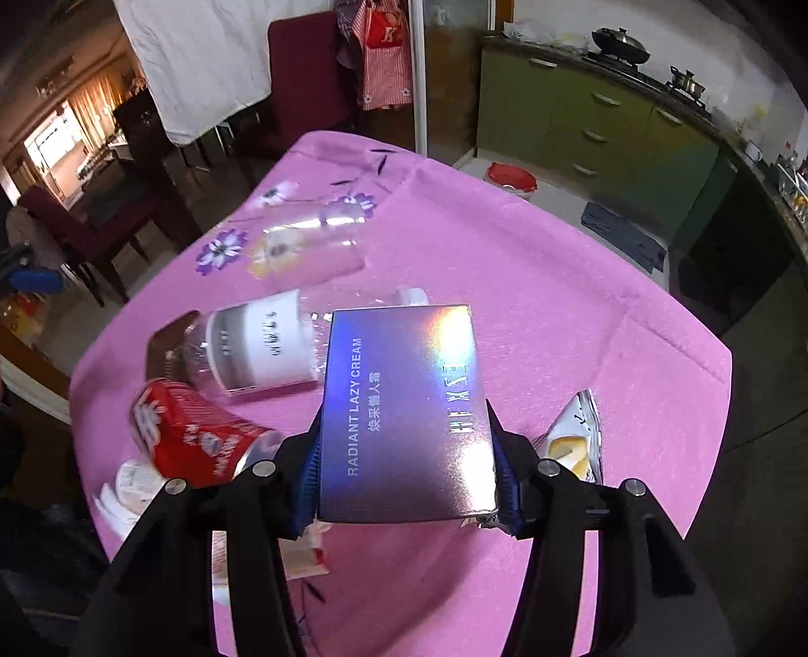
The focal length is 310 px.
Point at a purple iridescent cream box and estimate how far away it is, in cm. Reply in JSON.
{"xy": [404, 404], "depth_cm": 9.6}
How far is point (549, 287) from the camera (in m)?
0.24
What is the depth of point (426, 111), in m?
1.02
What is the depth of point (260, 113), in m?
0.91
